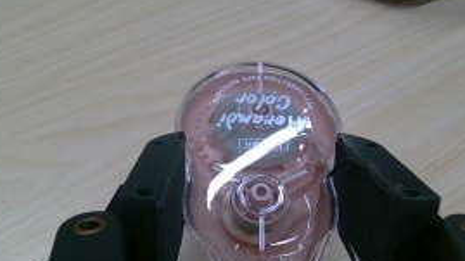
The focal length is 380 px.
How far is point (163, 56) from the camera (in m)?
0.21
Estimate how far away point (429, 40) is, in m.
0.23
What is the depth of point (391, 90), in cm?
20.2
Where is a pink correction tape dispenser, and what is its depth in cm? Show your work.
Location: (256, 116)
Edges: (187, 207), (334, 207)
Apparent span = 334 - 187 = 147 px
Physical span ~ 3.7 cm
Distance = focal length * physical span / apparent span = 380 * 3.7 / 147 = 9.6 cm
